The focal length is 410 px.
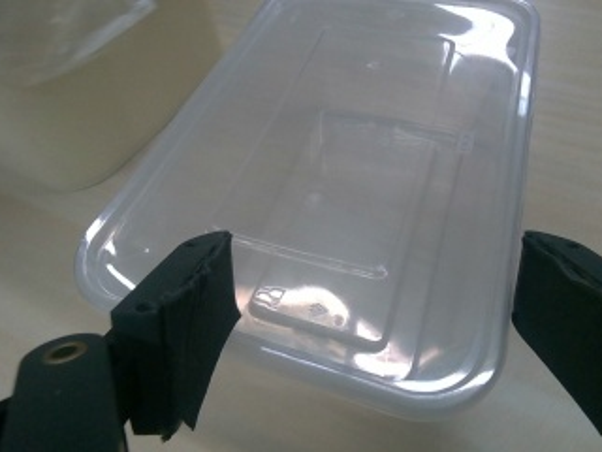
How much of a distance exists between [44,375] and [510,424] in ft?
0.48

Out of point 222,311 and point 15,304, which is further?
point 15,304

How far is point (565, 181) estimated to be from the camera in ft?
0.62

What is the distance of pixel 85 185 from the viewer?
0.23m

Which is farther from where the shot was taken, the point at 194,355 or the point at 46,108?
the point at 46,108

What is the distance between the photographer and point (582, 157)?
197 millimetres

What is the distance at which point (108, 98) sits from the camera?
20.6 centimetres

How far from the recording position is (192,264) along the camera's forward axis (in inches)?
3.28

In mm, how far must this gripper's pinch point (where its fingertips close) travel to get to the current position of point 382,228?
75

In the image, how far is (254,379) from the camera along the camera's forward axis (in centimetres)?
15.9

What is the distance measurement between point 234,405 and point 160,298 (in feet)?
0.33

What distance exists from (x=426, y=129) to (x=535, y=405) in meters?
0.14

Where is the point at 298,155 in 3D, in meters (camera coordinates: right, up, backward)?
(-0.001, 0.037, -0.215)

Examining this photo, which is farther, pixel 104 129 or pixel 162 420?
pixel 104 129

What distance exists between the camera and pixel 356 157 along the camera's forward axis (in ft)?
0.69

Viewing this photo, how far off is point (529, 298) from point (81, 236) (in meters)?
0.20

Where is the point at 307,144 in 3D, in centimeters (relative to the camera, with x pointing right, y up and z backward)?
(0.4, 4.4, -21.8)

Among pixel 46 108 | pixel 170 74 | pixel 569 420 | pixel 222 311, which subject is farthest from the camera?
pixel 170 74

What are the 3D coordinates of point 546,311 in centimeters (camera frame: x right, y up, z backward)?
(5.1, -1.8, -8.1)

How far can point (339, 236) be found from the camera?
0.18 meters

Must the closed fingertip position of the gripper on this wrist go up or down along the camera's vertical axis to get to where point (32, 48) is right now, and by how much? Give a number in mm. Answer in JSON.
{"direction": "up", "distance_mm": 78}

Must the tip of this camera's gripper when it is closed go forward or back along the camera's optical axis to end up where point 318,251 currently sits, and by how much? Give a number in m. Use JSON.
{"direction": "forward", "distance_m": 0.071}

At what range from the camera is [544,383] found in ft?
0.47

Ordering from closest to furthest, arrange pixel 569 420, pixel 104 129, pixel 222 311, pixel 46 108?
pixel 222 311 → pixel 569 420 → pixel 46 108 → pixel 104 129

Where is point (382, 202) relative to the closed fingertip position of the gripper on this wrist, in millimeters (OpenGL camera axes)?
(20, 20, -80)

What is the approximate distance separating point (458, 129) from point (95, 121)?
183mm

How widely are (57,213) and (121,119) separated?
0.191ft
